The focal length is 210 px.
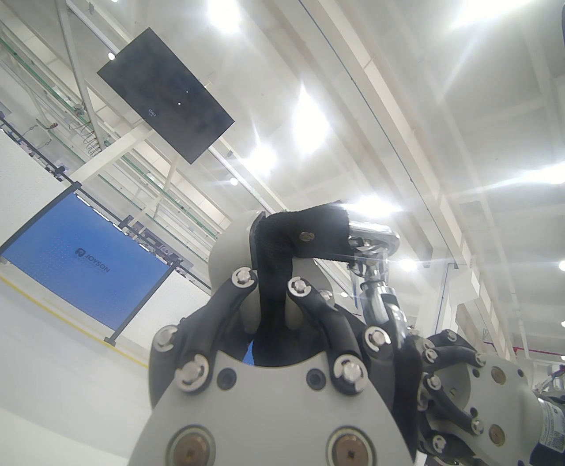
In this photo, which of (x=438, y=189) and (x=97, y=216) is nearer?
(x=97, y=216)

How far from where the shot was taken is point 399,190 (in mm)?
6394

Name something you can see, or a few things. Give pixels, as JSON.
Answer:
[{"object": "key", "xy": [382, 299]}, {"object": "shiny lock", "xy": [374, 241]}]

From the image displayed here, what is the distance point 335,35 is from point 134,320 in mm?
5948

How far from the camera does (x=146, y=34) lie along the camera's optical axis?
238.6cm

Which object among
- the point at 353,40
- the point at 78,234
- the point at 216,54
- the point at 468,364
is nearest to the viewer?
the point at 468,364

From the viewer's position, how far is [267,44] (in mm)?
4770

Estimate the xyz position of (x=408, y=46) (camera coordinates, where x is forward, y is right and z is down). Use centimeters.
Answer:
(421.6, 289.2, -401.0)

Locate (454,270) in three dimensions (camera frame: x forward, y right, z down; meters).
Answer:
(6.518, 5.774, 1.219)

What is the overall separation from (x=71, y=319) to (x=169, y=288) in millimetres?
1044

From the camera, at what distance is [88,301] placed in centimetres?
229.2

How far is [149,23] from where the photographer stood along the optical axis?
4787mm

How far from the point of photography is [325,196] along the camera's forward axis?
23.237 ft

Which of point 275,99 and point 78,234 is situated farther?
point 275,99

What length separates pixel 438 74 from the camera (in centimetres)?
436.9

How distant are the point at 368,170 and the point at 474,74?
10.156ft

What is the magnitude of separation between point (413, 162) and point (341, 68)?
2808 millimetres

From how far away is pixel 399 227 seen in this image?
688.1cm
